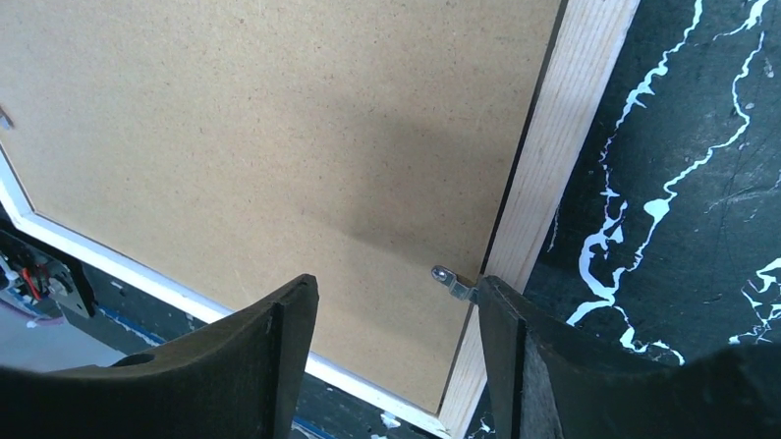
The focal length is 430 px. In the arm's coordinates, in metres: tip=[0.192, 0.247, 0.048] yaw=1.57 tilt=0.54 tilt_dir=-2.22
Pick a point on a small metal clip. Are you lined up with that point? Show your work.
Small metal clip: pixel (461, 285)
Where the gripper would land: (422, 250)
Offset right in the image ~ 0.017 m
Offset up in the image ~ -0.010 m
Image right, in the arm's axes = (cos(yaw), sin(yaw)) = (cos(1.57), sin(1.57)) = (0.001, 1.000)
Image up, in the arm's axes = (-sin(yaw), cos(yaw)) = (-1.000, 0.001)
Move = offset right * image right + offset up * image up = 0.017 * (0.001, 1.000) + (-0.010) * (-1.000, 0.001) = (0.010, 0.017) m
New position = tip + move = (0.192, 0.247) + (0.010, 0.017) = (0.202, 0.264) m
Distance to move = sqrt(0.010**2 + 0.017**2) = 0.01972 m
Lined up (within 0.02 m)? 0.01972 < 0.02, so yes
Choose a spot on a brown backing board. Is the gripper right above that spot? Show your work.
Brown backing board: pixel (264, 137)
Where the gripper would land: (422, 250)
Offset right in the image ~ -0.068 m
Offset up in the image ~ 0.037 m
Image right, in the arm's axes = (cos(yaw), sin(yaw)) = (cos(1.57), sin(1.57)) = (0.001, 1.000)
Image up, in the arm's axes = (-sin(yaw), cos(yaw)) = (-1.000, 0.001)
Move = offset right * image right + offset up * image up = -0.068 * (0.001, 1.000) + 0.037 * (-1.000, 0.001) = (-0.037, -0.068) m
New position = tip + move = (0.192, 0.247) + (-0.037, -0.068) = (0.155, 0.179) m
Distance to move = sqrt((-0.037)**2 + (-0.068)**2) = 0.077 m
Lined up (within 0.02 m)? 0.077 >= 0.02, so no
